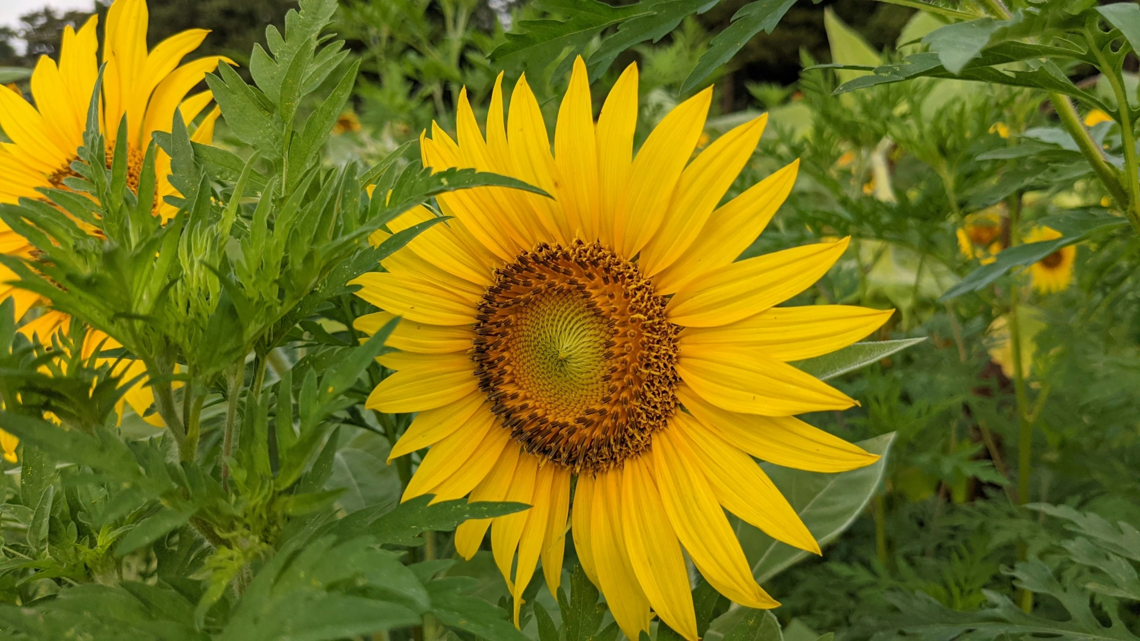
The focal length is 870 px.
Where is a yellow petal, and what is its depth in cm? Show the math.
Pixel: (792, 330)
Endpoints: (678, 341), (886, 321)
Size in pixels = sqrt((886 - 678)^2 + (341 - 321)^2) = 209 px
Real size: about 5.7 cm
Depth = focal length * real size / size in pixels = 870 * 5.7 / 209 = 23.7 cm
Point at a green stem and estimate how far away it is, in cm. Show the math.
Pixel: (230, 414)
Endpoints: (222, 487), (238, 362)
Size in pixels = sqrt((238 - 222)^2 + (487 - 362)^2) = 126 px
Real size: about 2.9 cm
Depth = focal length * real size / size in pixels = 870 * 2.9 / 126 = 20.0 cm
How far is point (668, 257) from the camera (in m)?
0.256
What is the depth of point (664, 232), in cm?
25.4
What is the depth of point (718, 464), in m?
0.250
